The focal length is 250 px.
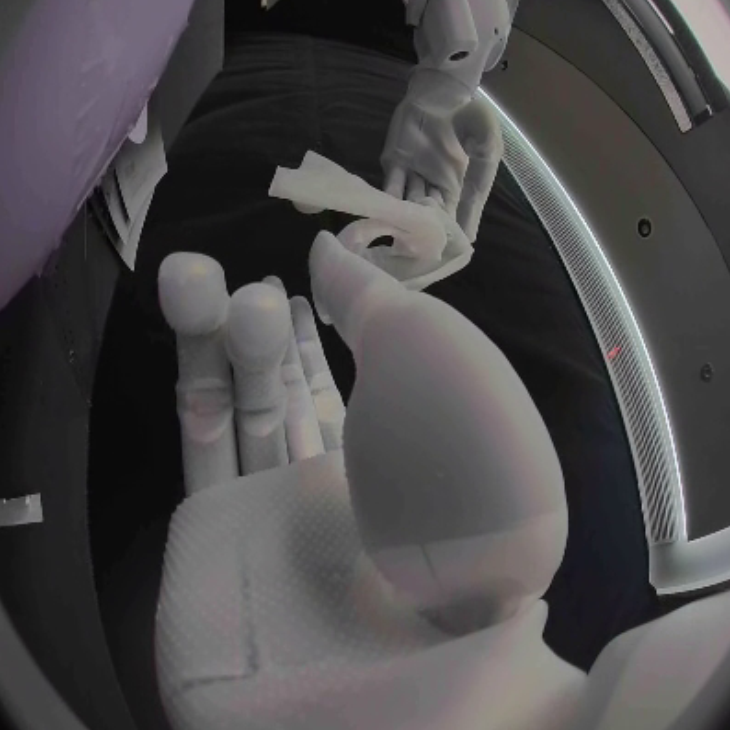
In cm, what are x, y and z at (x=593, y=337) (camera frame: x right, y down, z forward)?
(123.7, -8.8, 100.1)

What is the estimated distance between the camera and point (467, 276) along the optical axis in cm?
78.6

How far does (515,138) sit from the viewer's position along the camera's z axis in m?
1.20

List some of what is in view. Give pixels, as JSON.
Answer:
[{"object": "mask", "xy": [337, 190]}]

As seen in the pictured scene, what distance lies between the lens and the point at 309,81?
979 millimetres

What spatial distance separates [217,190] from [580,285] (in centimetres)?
173.4

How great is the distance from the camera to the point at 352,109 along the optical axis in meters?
0.96

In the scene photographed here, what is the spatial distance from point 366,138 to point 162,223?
2.777 feet

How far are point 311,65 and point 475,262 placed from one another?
4.752 ft

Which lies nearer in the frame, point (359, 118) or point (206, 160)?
point (206, 160)

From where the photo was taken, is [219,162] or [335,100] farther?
[335,100]

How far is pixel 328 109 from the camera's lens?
908 mm

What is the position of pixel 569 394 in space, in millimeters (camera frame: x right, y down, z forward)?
(804, 113, 784)

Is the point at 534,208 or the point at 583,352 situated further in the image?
the point at 534,208

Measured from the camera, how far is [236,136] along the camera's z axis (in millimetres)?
687

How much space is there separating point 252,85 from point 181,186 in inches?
29.29

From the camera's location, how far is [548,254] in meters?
1.10

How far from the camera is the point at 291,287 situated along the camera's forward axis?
1.836 feet
